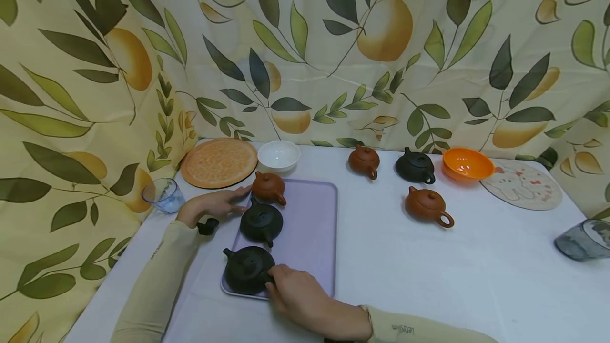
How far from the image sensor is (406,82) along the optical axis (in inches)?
20.11

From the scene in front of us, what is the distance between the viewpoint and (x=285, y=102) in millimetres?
581

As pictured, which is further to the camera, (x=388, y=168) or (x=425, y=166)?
(x=388, y=168)

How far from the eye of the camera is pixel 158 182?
0.549 m

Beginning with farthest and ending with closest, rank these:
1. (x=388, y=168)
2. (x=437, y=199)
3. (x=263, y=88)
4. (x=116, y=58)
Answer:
(x=388, y=168) > (x=263, y=88) > (x=437, y=199) > (x=116, y=58)

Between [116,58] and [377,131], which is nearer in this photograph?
[116,58]

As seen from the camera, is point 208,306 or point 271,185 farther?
point 271,185

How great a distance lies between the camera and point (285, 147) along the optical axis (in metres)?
0.621

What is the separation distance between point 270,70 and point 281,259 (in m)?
0.453

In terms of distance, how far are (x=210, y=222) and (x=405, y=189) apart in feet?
1.550

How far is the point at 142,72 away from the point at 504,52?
2.241 feet

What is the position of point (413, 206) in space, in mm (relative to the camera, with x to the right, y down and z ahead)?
(262, 85, 505)

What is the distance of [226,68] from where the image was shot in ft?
1.710

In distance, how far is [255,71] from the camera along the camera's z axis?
0.521 metres

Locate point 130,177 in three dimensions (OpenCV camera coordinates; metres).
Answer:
(-0.339, 0.013, 0.470)

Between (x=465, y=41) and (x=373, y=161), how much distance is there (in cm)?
30.6

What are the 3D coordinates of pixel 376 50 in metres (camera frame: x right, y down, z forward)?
(0.164, -0.270, 0.459)

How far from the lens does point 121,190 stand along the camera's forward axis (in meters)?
0.454

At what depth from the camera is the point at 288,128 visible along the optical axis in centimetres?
65.0

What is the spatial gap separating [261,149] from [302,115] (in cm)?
15.0

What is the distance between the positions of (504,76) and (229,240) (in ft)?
2.193

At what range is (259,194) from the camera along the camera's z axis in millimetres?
536

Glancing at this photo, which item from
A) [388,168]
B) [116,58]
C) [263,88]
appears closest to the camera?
[116,58]
